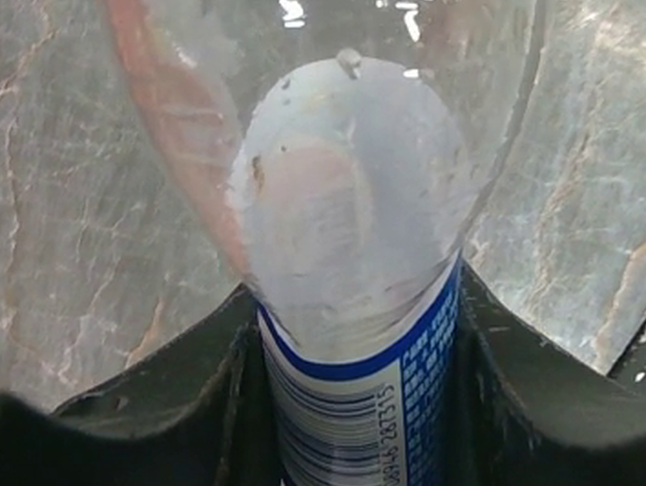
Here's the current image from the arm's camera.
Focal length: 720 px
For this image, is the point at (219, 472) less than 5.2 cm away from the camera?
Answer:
no
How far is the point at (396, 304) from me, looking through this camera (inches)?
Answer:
Roughly 3.2 in.
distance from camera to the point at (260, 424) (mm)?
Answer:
That's 102 mm.
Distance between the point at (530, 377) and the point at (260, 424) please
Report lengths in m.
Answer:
That's roughly 0.038 m.
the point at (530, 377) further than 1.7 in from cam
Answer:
yes
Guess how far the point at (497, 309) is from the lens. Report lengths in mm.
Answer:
113 mm, roughly.
